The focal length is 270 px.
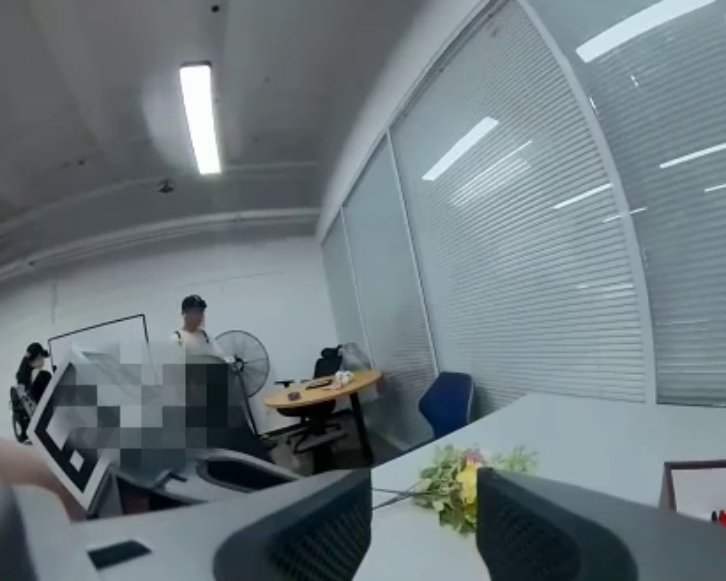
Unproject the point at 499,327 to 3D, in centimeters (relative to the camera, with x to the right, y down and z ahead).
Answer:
(55.5, 14.1, 99.5)

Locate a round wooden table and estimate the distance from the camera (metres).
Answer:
(310, 394), 1.920 metres

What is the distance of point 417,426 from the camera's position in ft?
5.754

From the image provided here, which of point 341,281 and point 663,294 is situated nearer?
point 663,294

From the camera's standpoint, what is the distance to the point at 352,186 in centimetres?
236.2

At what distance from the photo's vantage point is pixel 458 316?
4.067ft

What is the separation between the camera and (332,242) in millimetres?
3177

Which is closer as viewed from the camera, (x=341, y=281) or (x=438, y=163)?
(x=438, y=163)

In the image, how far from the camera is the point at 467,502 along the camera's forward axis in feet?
0.972

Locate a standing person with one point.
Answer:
(195, 316)

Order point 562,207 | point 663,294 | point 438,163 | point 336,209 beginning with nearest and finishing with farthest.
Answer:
point 663,294, point 562,207, point 438,163, point 336,209

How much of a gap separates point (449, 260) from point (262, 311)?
2.831 metres

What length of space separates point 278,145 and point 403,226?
249.4 cm

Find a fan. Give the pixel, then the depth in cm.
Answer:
(251,361), 299.0 cm

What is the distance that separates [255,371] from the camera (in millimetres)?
2976

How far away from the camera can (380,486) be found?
50.4cm

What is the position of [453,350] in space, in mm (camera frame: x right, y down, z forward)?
(462, 305, 1298)

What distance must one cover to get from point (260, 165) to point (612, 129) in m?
3.241

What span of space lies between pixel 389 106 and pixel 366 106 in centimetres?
40.1

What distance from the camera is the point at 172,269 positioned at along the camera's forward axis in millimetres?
3307
